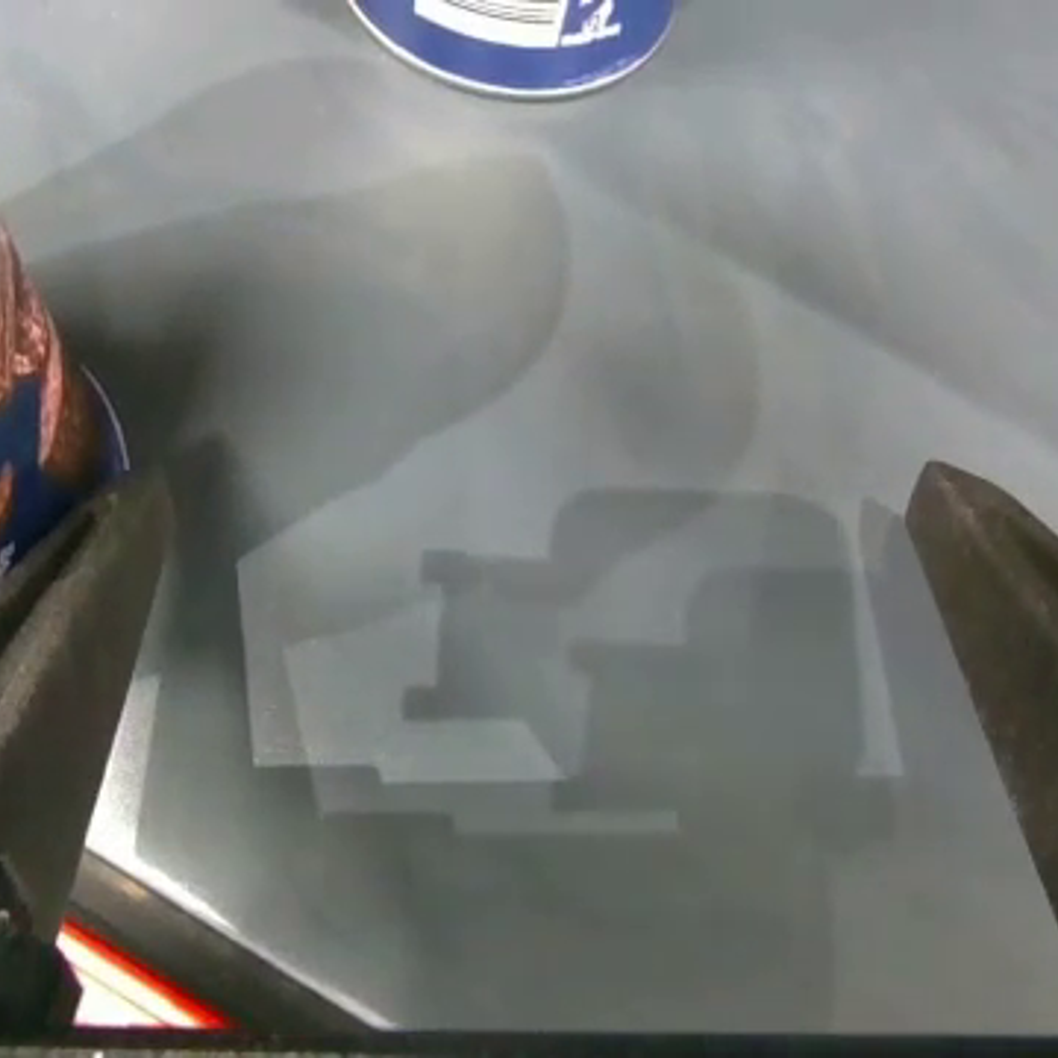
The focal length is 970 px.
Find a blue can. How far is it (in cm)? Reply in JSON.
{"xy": [518, 48], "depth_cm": 16.5}
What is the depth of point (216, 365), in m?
0.15
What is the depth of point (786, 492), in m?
0.15
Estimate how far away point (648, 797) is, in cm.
13.3
